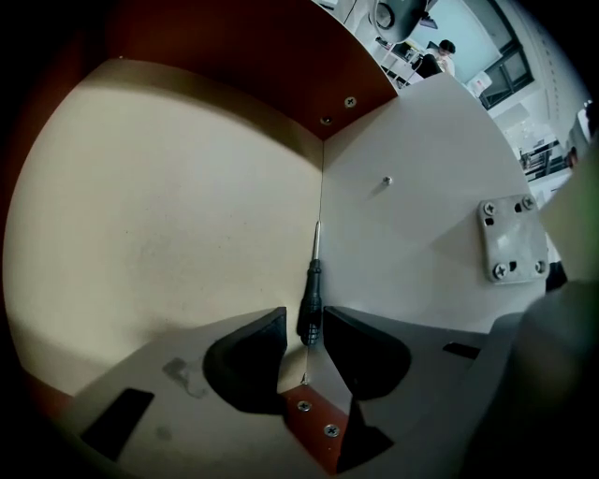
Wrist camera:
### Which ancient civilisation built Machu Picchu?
The Inca

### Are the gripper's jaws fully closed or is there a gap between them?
There is a gap between the jaws.

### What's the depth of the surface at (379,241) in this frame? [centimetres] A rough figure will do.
10 cm

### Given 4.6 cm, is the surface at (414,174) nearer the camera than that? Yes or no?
no

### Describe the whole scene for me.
A wide-angle view looks past two dark gripper fingers at a small screwdriver lying where a cream surface meets a pale grey one. Reddish-brown panels with screws border the surfaces, and a plate held by screws is on the right. A bright room with a person in it shows in the background at the top right.

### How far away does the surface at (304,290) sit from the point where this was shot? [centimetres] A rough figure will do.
12 cm

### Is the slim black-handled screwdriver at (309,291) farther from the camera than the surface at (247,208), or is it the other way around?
the slim black-handled screwdriver at (309,291)

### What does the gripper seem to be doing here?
Picking up or placing a screwdriver

